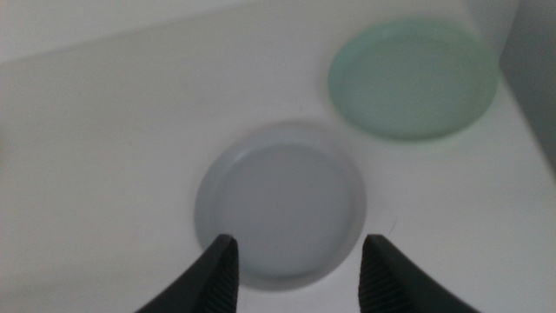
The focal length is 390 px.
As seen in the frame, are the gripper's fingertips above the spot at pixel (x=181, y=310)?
Yep.
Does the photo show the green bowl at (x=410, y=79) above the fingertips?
Yep.
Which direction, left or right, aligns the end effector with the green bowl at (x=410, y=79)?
Confirmed: right.
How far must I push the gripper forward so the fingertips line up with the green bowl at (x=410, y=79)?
It's 14.1 in.
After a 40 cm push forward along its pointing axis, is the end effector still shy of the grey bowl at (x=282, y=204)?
nope
